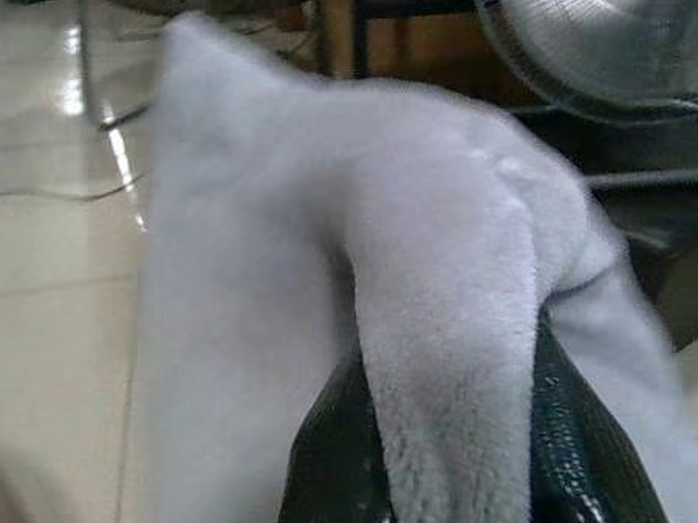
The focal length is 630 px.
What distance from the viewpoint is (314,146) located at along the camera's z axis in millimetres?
117

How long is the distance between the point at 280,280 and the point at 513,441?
0.206 ft

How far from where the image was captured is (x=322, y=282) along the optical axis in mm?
109

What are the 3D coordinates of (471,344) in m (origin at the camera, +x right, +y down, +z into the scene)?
(0.012, 0.008, 0.064)

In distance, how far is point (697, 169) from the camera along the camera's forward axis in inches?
33.23

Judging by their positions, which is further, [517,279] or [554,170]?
[554,170]

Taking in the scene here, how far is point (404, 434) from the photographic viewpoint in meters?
0.062

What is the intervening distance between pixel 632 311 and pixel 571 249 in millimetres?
38

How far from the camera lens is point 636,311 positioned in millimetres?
120

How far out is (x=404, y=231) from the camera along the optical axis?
0.077 meters

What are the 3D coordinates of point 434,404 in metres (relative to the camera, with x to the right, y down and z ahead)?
(0.008, 0.014, 0.062)

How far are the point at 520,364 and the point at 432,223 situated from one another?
21 mm

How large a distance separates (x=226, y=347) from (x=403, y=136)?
0.163 ft

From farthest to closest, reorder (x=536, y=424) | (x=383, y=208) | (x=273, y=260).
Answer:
(x=273, y=260)
(x=383, y=208)
(x=536, y=424)

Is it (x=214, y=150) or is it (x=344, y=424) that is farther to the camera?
(x=214, y=150)

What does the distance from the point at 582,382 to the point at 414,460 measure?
0.062 ft

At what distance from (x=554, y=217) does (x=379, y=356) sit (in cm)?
3.6

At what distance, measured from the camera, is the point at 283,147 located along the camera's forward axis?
12.8 cm

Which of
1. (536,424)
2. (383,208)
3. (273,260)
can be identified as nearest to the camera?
(536,424)

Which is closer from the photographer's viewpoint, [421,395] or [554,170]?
[421,395]

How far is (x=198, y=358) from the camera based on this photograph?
0.118 meters

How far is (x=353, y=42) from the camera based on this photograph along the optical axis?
38.01 inches

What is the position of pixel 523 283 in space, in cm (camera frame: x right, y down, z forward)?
(1.8, 0.2, 6.7)
